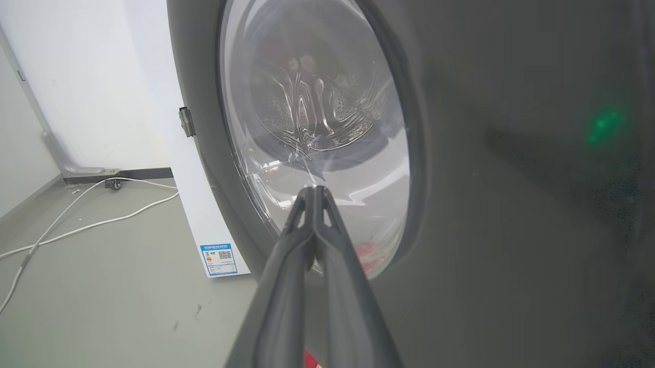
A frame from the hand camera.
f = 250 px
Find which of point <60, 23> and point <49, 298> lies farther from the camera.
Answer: point <60, 23>
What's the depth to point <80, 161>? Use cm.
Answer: 98.8
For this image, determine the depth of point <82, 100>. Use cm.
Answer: 87.7
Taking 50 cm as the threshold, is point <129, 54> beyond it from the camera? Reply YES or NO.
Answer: YES
